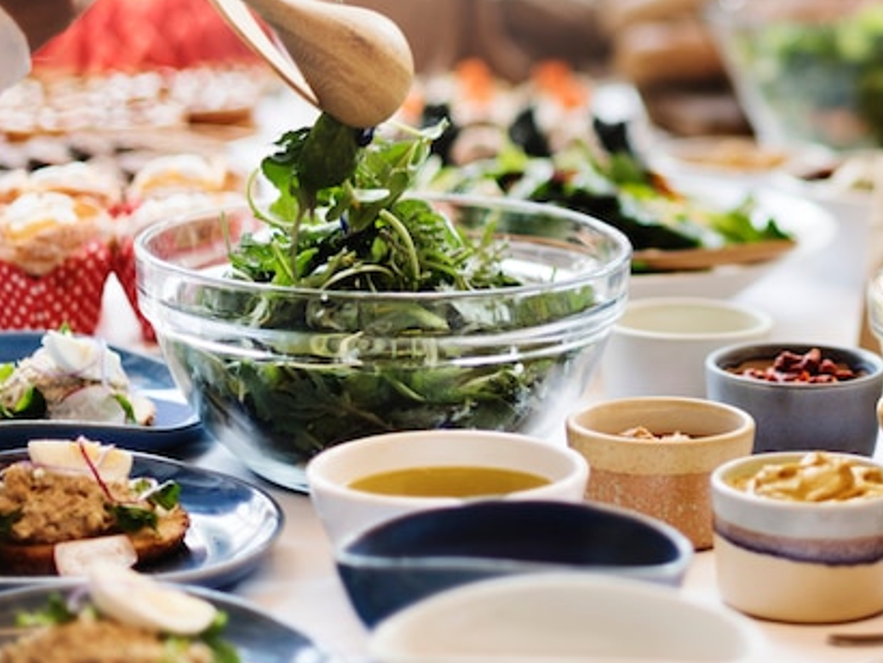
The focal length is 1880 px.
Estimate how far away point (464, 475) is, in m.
1.191
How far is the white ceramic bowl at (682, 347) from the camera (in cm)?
159.5
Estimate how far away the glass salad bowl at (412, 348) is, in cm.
133.1
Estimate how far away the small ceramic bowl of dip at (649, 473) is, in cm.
125.9
